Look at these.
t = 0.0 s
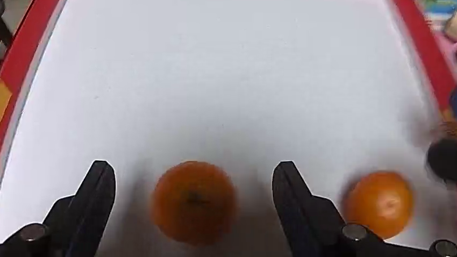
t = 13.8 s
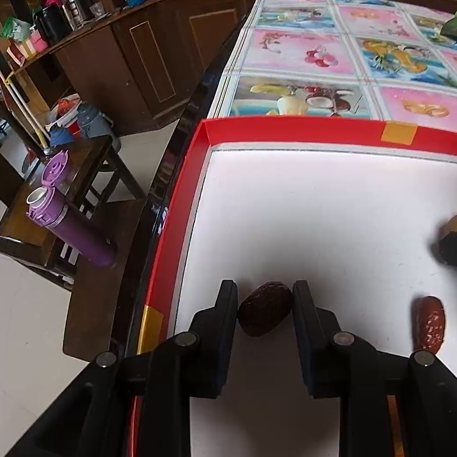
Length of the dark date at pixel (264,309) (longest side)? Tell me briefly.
Around 29mm long.

